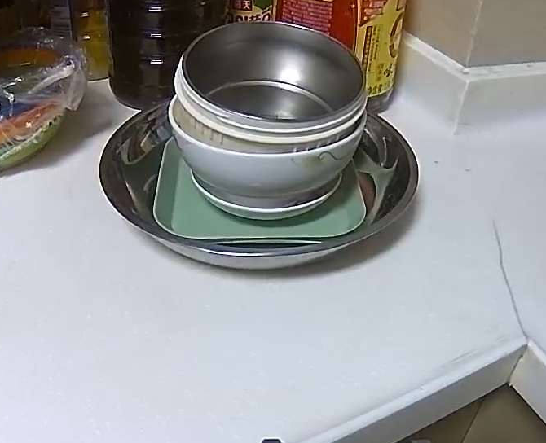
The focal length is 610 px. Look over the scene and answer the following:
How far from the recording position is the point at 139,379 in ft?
1.012

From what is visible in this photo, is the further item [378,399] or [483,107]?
[483,107]

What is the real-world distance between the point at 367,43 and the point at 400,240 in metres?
0.182

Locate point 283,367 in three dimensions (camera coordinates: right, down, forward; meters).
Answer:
(0.005, 0.077, 0.317)

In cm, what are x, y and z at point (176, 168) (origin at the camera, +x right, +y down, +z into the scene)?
(-7.1, -3.9, 44.3)

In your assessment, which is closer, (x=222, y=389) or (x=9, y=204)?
(x=222, y=389)

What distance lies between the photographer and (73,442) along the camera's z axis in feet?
0.908

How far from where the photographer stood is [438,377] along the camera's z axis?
313mm

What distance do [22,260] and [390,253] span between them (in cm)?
24.4

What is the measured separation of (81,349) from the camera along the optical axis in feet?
1.061

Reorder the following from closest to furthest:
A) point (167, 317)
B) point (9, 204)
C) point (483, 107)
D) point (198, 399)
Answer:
point (198, 399) → point (167, 317) → point (9, 204) → point (483, 107)

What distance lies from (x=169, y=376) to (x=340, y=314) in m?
0.105

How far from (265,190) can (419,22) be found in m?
0.280

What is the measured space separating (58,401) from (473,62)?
425 mm

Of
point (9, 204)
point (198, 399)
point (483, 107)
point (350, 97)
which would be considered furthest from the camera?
point (483, 107)

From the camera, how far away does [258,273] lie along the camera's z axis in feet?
1.227

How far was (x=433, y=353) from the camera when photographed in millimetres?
325

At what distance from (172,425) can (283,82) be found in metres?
0.240

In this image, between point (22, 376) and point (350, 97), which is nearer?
point (22, 376)

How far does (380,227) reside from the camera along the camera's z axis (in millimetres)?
364

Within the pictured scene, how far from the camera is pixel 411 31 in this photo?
556mm

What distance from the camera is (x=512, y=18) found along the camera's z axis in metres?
0.489

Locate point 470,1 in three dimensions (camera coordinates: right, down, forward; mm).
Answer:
(161, -192, 475)
